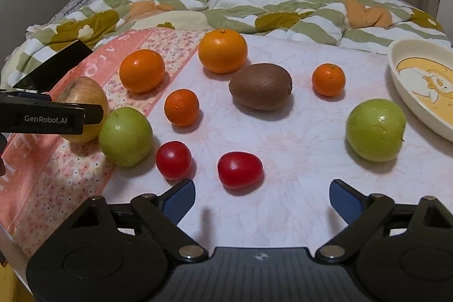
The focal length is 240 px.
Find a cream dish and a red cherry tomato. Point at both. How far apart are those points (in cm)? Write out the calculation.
Cream dish: at (450, 95), depth ~ 25.6 cm
Red cherry tomato: at (240, 169), depth ~ 17.9 cm
Difference across the image ~ 29.0 cm
Depth difference = 25.6 - 17.9 = 7.7 cm
Total distance = sqrt(difference across the image**2 + depth difference**2) = sqrt(29.0**2 + 7.7**2) = 30.0 cm
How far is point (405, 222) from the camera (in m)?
0.080
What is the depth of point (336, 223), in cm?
17.0
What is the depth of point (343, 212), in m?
0.116
